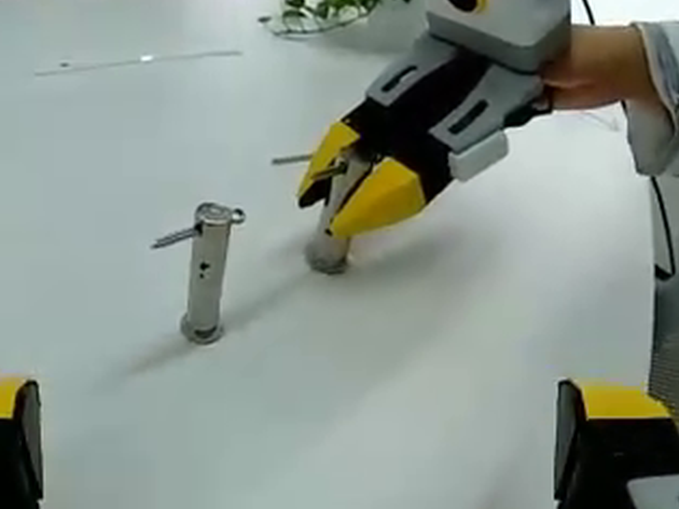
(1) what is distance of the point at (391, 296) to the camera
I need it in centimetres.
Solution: 24.8 centimetres
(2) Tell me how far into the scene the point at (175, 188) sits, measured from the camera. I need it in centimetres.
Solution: 27.4 centimetres
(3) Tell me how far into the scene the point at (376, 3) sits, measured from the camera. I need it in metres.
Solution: 0.746 metres
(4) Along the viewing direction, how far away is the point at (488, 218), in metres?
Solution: 0.354 metres
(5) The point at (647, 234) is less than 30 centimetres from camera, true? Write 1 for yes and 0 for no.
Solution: 0
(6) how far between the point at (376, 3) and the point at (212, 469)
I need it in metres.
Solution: 0.813 metres
